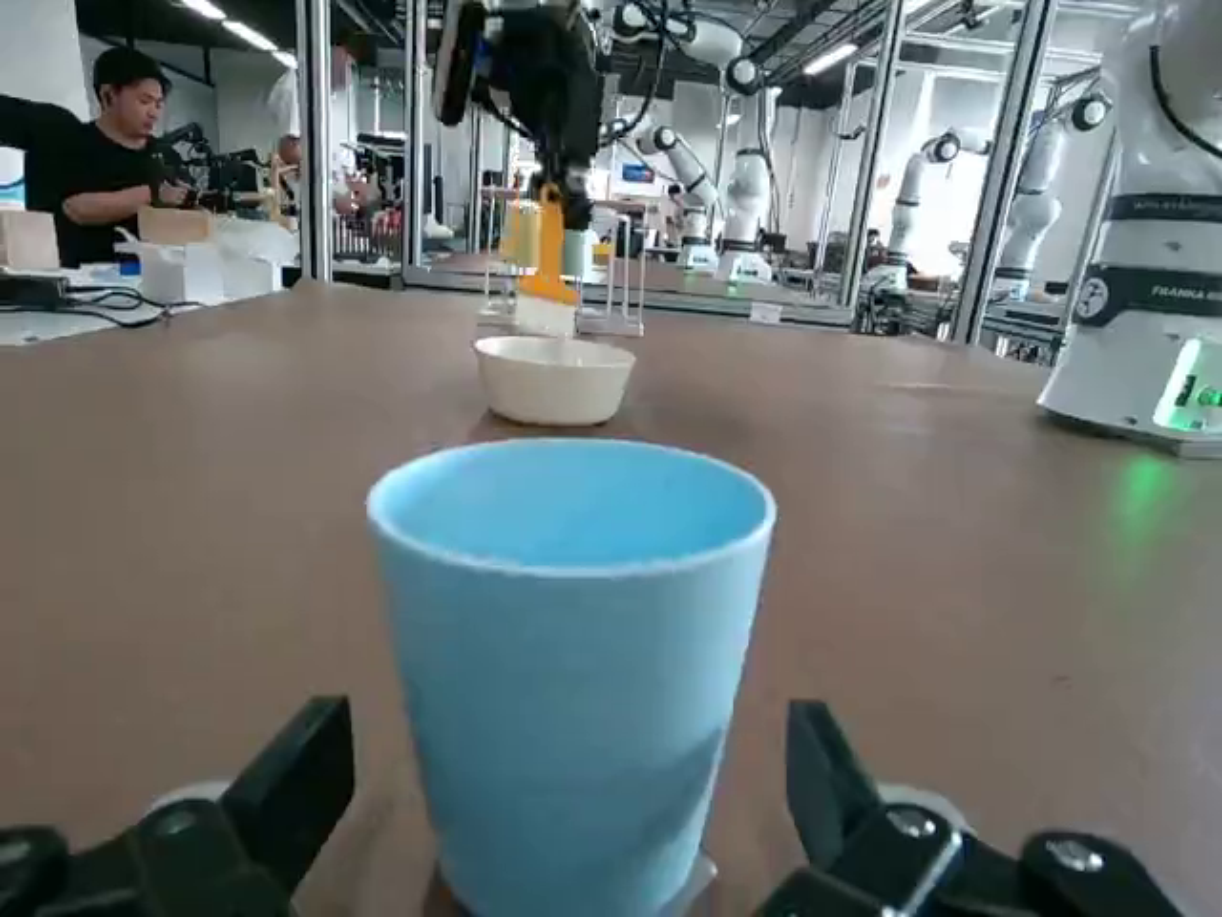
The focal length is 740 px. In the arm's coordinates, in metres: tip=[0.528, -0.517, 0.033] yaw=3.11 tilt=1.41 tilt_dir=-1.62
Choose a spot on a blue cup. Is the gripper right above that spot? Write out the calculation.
Blue cup: at (575, 577)
Where the gripper would land: (565, 848)
Gap right in the image ≈ -0.001 m
Gap up in the image ≈ -0.038 m, ignoring height (the point only appears above the landing spot because of the viewpoint)
Image right, in the arm's axes = (cos(yaw), sin(yaw)) = (cos(3.11), sin(3.11)) = (-1.000, 0.032)
Image up, in the arm's axes = (-sin(yaw), cos(yaw)) = (-0.032, -1.000)
Move = gap right * image right + gap up * image up = -0.001 * (-1.000, 0.032) + (-0.038) * (-0.032, -1.000) = (0.002, 0.038) m
New position = tip + move = (0.528, -0.517) + (0.002, 0.038) = (0.530, -0.479) m
Distance to move = sqrt(0.002^2 + 0.038^2) = 0.038 m
Lined up (within 0.02 m)? 0.038 >= 0.02, so no
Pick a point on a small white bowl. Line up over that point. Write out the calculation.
Small white bowl: at (541, 381)
Where the gripper would land: (565, 848)
Gap right in the image ≈ -0.047 m
Gap up in the image ≈ 0.361 m
Image right, in the arm's axes = (cos(yaw), sin(yaw)) = (cos(3.11), sin(3.11)) = (-1.000, 0.032)
Image up, in the arm's axes = (-sin(yaw), cos(yaw)) = (-0.032, -1.000)
Move = gap right * image right + gap up * image up = -0.047 * (-1.000, 0.032) + 0.361 * (-0.032, -1.000) = (0.035, -0.363) m
New position = tip + move = (0.528, -0.517) + (0.035, -0.363) = (0.563, -0.880) m
Distance to move = sqrt(0.035^2 + (-0.363)^2) = 0.365 m
Lined up before the move (within 0.02 m)? 0.365 >= 0.02, so no
